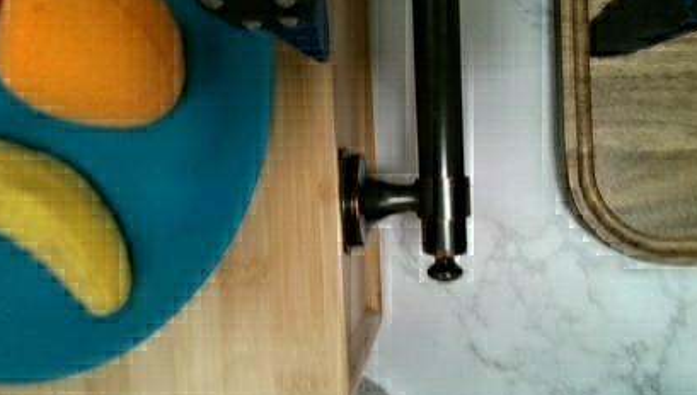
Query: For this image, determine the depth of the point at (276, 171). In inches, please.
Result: 8.4 in
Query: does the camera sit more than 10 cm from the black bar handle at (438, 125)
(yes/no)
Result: yes
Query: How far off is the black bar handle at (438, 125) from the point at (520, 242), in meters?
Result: 0.123 m
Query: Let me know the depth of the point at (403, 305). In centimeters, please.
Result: 34.1 cm
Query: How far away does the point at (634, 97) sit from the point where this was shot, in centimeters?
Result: 29.2 cm
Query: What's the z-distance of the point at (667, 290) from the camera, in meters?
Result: 0.311 m
